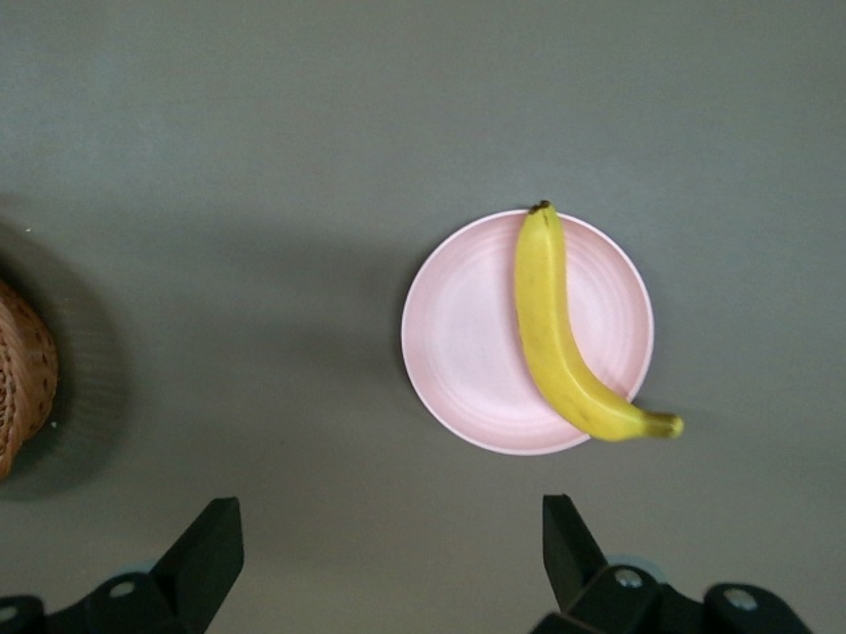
Q: What translation of the gripper, in its own frame, lands the fingertips on the wicker basket at column 28, row 349, in mm? Use a full sentence.
A: The end effector reaches the wicker basket at column 28, row 349 with its fingertips after moving 304 millimeters left, 8 millimeters up and 245 millimeters forward.
Q: fingers to the banana at column 571, row 388 how far
Report lengths in mm. Use a full sentence.
A: The separation between the fingertips and the banana at column 571, row 388 measures 250 millimeters.
Q: By how much should the gripper move forward to bring its tips level with the pink plate at column 468, row 373, in mm? Use a full sentence.
A: Only counting the approach direction, the pink plate at column 468, row 373 is forward of the fingertip plane by 260 millimeters.
Q: I need to center on the pink plate at column 468, row 373. Shift left or right? Use a full sentence.
A: The pink plate at column 468, row 373 lies to the gripper's right.
